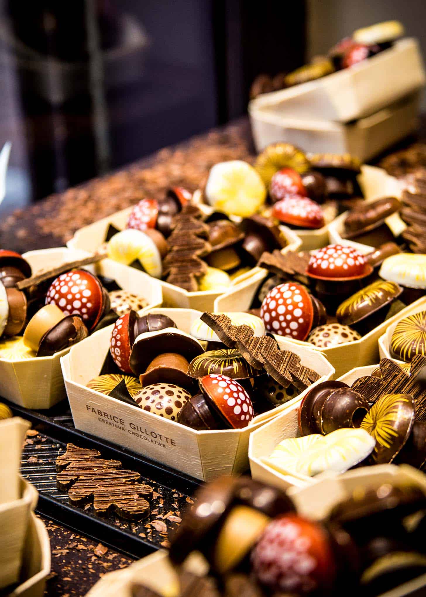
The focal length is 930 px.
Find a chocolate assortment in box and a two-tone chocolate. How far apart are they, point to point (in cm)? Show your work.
Chocolate assortment in box: at (187, 385), depth ≈ 49.6 cm
Two-tone chocolate: at (389, 425), depth ≈ 42.6 cm
Gap across the image ≈ 9.5 cm
Depth gap = 49.6 − 42.6 = 7.0 cm
Distance = √(gap across the image² + depth gap²) = √(9.5² + 7.0²) = 11.8 cm
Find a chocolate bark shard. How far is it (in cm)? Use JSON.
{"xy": [261, 351], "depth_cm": 48.5}
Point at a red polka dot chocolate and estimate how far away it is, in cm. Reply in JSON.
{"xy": [294, 557], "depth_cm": 33.3}
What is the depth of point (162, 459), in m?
0.480
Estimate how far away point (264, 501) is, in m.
0.350
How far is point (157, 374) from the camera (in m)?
0.495
